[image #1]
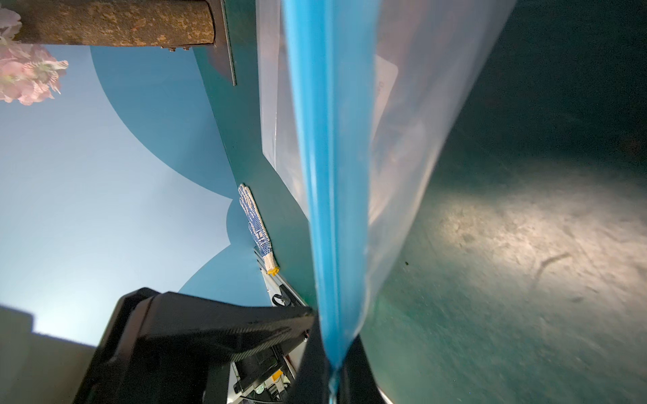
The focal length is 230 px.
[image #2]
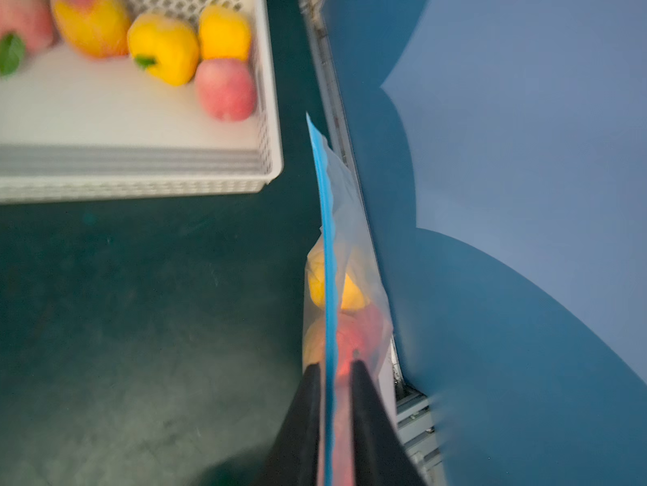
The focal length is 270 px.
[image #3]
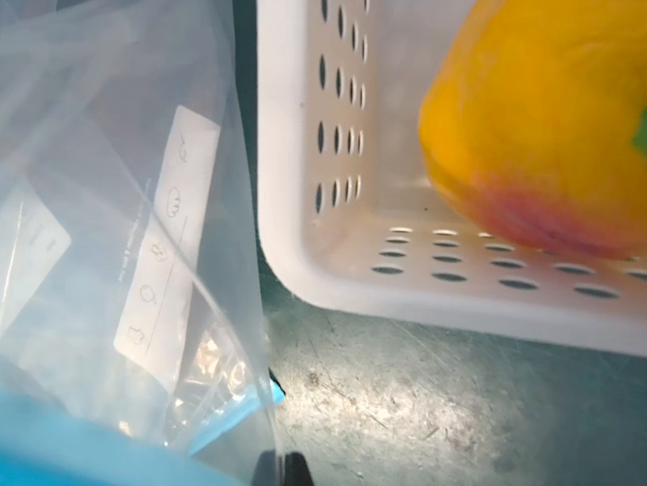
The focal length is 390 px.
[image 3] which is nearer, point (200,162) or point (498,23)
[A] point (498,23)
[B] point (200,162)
A

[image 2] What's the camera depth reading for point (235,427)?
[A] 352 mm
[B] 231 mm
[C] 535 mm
A

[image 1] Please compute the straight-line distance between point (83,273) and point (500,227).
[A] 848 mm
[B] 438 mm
A

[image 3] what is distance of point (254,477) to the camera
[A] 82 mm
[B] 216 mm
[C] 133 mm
A

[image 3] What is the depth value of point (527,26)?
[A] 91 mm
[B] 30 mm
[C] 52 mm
A

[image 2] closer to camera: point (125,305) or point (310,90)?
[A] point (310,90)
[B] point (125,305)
B

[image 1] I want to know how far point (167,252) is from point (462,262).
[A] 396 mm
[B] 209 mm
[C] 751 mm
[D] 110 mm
C

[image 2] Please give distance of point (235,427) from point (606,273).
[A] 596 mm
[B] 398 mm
B

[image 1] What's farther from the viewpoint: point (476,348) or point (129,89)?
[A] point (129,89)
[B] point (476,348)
A

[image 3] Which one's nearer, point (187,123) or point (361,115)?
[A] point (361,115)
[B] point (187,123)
A

